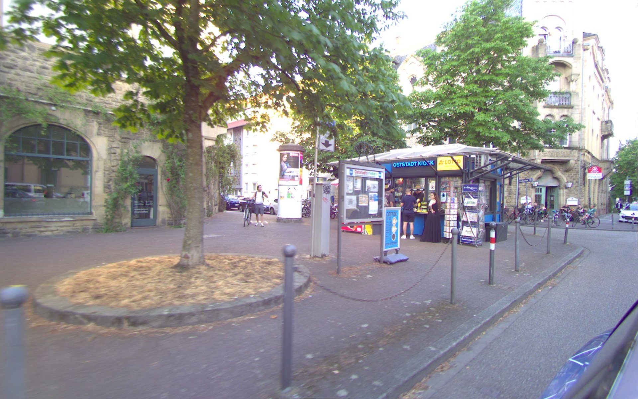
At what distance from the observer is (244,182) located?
172 feet

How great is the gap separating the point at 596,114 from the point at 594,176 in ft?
17.2

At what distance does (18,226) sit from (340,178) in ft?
33.4

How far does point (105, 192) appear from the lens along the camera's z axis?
1154 centimetres

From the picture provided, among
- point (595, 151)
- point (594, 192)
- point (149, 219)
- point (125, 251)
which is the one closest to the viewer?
point (125, 251)

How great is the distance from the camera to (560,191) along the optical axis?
25.3 meters

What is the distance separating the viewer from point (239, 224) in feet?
48.1

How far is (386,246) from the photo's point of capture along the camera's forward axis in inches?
283

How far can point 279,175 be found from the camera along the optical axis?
17983 mm

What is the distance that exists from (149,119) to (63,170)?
38.2 feet

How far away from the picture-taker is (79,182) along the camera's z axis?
15.1 metres

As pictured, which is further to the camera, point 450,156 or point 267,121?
point 450,156

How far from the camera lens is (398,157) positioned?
34.9 feet

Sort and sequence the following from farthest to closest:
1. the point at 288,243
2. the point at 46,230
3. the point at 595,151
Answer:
the point at 595,151 > the point at 46,230 > the point at 288,243

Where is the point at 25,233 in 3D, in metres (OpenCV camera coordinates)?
(-8.77, 1.10, 10.00)

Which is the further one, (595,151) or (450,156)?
(595,151)

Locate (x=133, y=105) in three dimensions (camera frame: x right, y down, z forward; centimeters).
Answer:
(-324, -156, 591)

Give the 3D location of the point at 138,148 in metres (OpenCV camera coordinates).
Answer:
(-6.53, -1.67, 12.23)

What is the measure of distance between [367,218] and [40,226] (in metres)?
10.3

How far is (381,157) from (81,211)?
1034 cm

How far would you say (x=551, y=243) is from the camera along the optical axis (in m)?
10.6

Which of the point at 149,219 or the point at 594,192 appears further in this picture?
the point at 594,192

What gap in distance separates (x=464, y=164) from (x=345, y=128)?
5.08 meters
